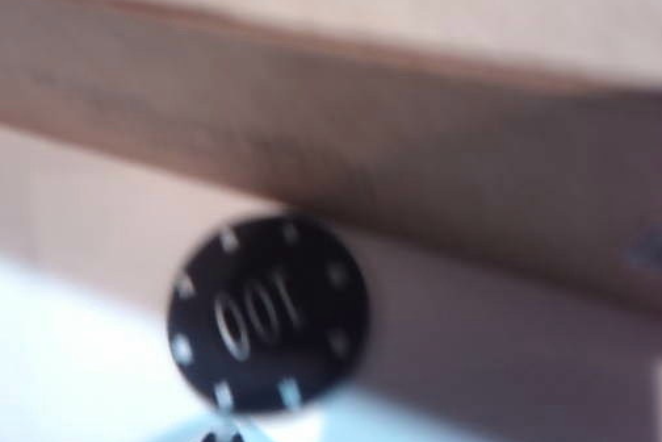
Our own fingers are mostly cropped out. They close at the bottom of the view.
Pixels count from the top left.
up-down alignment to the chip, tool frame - 7 mm up
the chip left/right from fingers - 6 mm to the right
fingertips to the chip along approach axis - 21 mm
